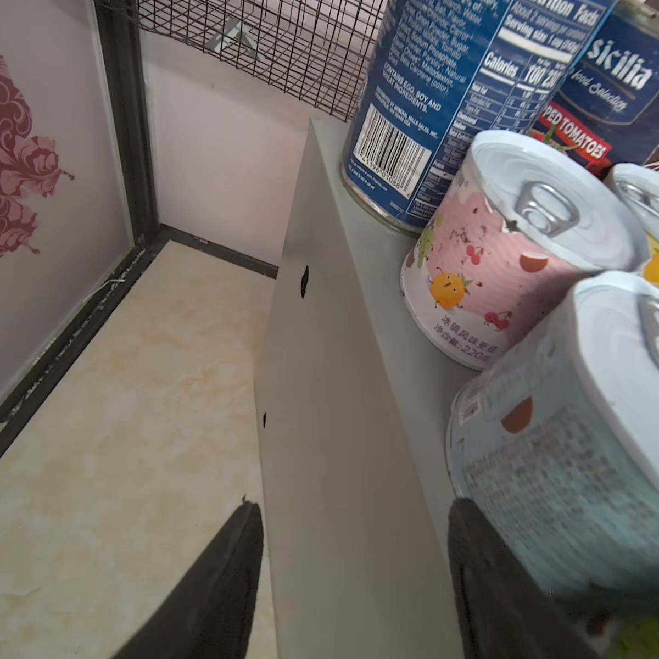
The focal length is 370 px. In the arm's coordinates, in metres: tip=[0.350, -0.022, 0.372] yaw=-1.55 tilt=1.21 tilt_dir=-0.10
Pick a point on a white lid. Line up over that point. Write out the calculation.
White lid: pixel (553, 202)
Going straight down, the gripper lands at: (240, 626)
Offset right in the image ≈ 0.063 m
Offset up in the image ≈ 0.091 m
Image right, in the arm's axes = (cos(yaw), sin(yaw)) = (cos(-1.55), sin(-1.55)) = (0.021, -1.000)
Image up, in the arm's axes = (-sin(yaw), cos(yaw)) = (1.000, 0.021)
Move = offset right × image right + offset up × image up = 0.063 × (0.021, -1.000) + 0.091 × (1.000, 0.021) = (0.092, -0.061) m
Goal = tip + move = (0.350, -0.022) + (0.092, -0.061) = (0.442, -0.083) m
Distance to move = √(0.092² + (-0.061)²) = 0.110 m
Already lined up (within 0.02 m)? 0.110 ≥ 0.02, so no
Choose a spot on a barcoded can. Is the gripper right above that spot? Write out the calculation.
Barcoded can: pixel (469, 65)
Going straight down, the gripper lands at: (240, 626)
Offset right in the image ≈ 0.028 m
Offset up in the image ≈ 0.132 m
Image right, in the arm's axes = (cos(yaw), sin(yaw)) = (cos(-1.55), sin(-1.55)) = (0.021, -1.000)
Image up, in the arm's axes = (-sin(yaw), cos(yaw)) = (1.000, 0.021)
Move = offset right × image right + offset up × image up = 0.028 × (0.021, -1.000) + 0.132 × (1.000, 0.021) = (0.133, -0.025) m
Goal = tip + move = (0.350, -0.022) + (0.133, -0.025) = (0.483, -0.047) m
Distance to move = √(0.133² + (-0.025)²) = 0.135 m
Lined up (within 0.02 m)? 0.135 ≥ 0.02, so no
